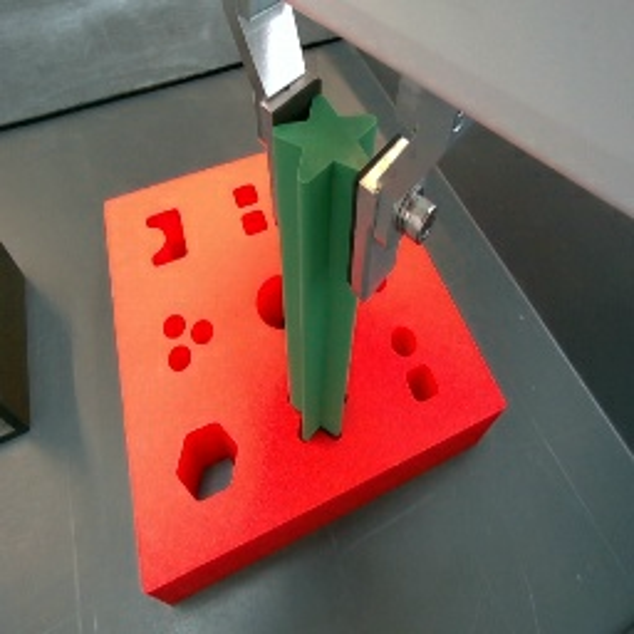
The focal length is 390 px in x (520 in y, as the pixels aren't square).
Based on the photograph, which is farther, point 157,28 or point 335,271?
point 157,28

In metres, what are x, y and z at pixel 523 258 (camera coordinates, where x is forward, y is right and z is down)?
(0.347, 0.193, -0.039)

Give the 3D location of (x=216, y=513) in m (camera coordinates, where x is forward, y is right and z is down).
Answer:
(0.215, -0.052, 0.083)

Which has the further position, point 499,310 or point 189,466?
point 499,310

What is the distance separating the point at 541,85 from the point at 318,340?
123 mm

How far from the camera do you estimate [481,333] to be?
33.2cm

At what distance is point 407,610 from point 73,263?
1.133ft

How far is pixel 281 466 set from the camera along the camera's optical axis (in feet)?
0.749

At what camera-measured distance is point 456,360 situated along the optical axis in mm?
262

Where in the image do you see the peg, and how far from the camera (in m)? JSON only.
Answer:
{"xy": [318, 273], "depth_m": 0.146}

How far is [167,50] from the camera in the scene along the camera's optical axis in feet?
1.512

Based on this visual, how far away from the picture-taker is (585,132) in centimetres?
6.2

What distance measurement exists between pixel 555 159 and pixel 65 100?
0.518 metres

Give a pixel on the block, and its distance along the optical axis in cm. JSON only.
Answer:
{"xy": [177, 508], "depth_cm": 21.5}

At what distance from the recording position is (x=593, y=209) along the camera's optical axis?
290 mm

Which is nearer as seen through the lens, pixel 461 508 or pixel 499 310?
pixel 461 508

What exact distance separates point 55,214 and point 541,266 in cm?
45.3

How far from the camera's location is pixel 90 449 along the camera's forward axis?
278mm

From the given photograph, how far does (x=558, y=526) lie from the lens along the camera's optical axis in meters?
0.267
